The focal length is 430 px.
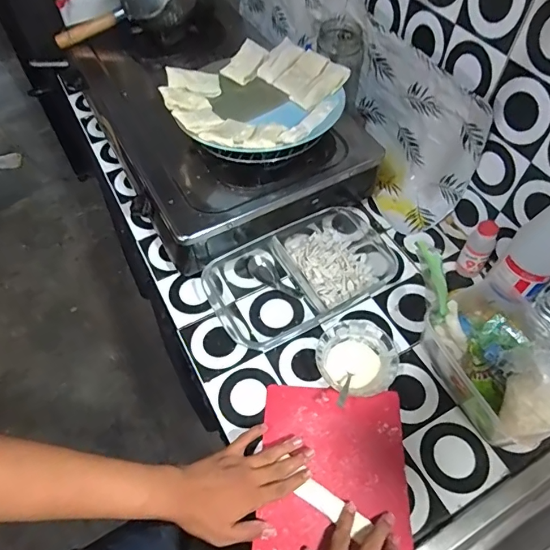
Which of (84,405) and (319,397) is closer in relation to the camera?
(319,397)

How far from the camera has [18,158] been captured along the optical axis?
2121mm

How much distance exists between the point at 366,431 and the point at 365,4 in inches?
28.35

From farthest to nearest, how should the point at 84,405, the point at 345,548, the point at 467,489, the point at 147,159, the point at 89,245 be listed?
1. the point at 89,245
2. the point at 84,405
3. the point at 147,159
4. the point at 467,489
5. the point at 345,548

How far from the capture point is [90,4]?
139.5cm

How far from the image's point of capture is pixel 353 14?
811 millimetres

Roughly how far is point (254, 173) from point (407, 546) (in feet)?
1.820

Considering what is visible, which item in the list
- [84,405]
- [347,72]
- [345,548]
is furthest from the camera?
[84,405]

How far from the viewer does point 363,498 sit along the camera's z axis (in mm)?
531

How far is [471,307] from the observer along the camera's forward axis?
671 millimetres

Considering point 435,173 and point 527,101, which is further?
point 435,173

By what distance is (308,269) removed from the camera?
2.338ft

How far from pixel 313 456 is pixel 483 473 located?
218mm

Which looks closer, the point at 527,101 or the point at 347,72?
the point at 527,101

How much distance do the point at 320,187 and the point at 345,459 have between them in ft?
1.359

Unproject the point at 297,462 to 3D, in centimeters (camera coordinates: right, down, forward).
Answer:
(2.9, 23.5, 54.1)

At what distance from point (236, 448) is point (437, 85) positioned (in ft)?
1.995

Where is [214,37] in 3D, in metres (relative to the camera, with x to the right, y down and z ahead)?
(-0.132, -0.515, 0.935)

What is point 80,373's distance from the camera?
1528 millimetres

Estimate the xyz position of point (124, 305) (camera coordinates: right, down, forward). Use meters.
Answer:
(-0.586, 0.118, 1.681)

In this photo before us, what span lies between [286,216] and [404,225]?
22.9 cm

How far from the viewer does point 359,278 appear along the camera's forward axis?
70.8cm

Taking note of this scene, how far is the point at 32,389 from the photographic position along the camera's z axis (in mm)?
1478
